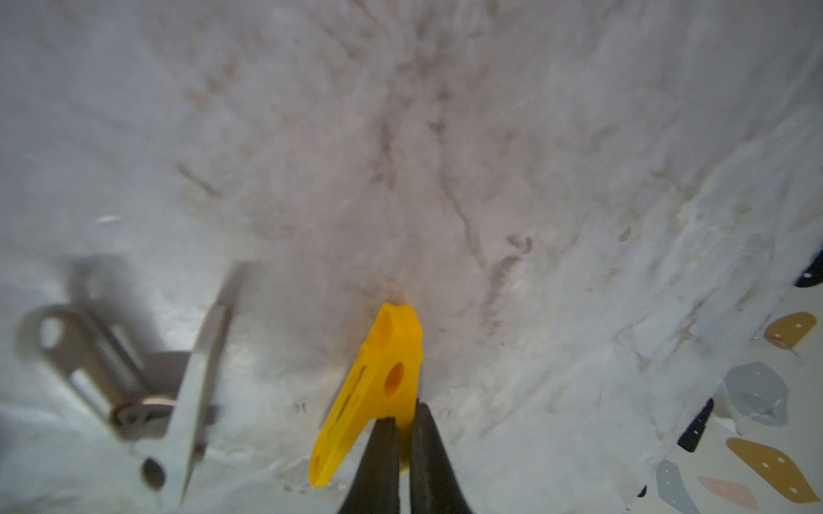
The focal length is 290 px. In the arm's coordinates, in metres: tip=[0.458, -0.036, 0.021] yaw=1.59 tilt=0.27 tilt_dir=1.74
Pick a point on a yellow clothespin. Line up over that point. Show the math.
Yellow clothespin: pixel (369, 391)
Going straight down, the gripper lands at: (403, 406)
Gap right in the image: about -0.013 m
Gap up in the image: about 0.023 m
Image right, in the arm's axes = (cos(yaw), sin(yaw)) = (cos(1.59), sin(1.59)) = (-0.019, 1.000)
Image up, in the arm's axes = (-sin(yaw), cos(yaw)) = (-1.000, -0.019)
Move = gap right * image right + gap up * image up = -0.013 * (-0.019, 1.000) + 0.023 * (-1.000, -0.019) = (-0.023, -0.013) m
Goal = tip + move = (0.458, -0.036) + (-0.023, -0.013) = (0.435, -0.049) m
Length of the move = sqrt((-0.023)^2 + (-0.013)^2) = 0.026 m
Already lined up (within 0.02 m)? 0.026 >= 0.02, so no
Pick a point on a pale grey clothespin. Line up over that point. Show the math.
Pale grey clothespin: pixel (183, 400)
Going straight down, the gripper lands at: (403, 406)
Gap right in the image: about -0.053 m
Gap up in the image: about 0.032 m
Image right, in the arm's axes = (cos(yaw), sin(yaw)) = (cos(1.59), sin(1.59)) = (-0.019, 1.000)
Image up, in the arm's axes = (-sin(yaw), cos(yaw)) = (-1.000, -0.019)
Move = gap right * image right + gap up * image up = -0.053 * (-0.019, 1.000) + 0.032 * (-1.000, -0.019) = (-0.031, -0.054) m
Goal = tip + move = (0.458, -0.036) + (-0.031, -0.054) = (0.427, -0.090) m
Length of the move = sqrt((-0.031)^2 + (-0.054)^2) = 0.062 m
Already lined up (within 0.02 m)? 0.062 >= 0.02, so no
